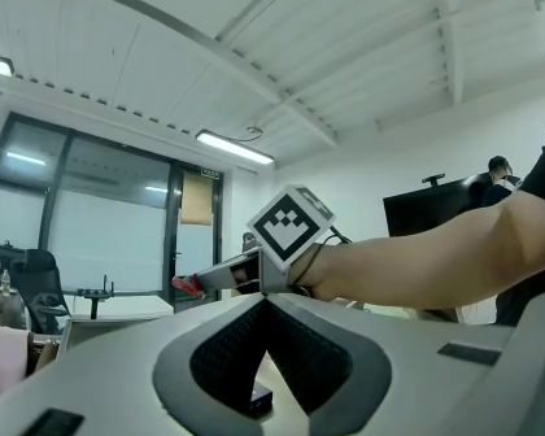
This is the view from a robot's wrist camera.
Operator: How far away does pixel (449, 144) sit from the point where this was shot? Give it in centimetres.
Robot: 191.1 centimetres.
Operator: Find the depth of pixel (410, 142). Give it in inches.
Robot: 88.6 inches.
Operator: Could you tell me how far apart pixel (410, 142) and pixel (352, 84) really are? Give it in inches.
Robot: 45.9 inches.
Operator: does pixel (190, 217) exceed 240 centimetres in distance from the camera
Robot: Yes.
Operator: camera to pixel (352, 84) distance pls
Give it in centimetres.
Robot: 188.4 centimetres.
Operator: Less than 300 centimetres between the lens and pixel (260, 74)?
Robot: Yes.
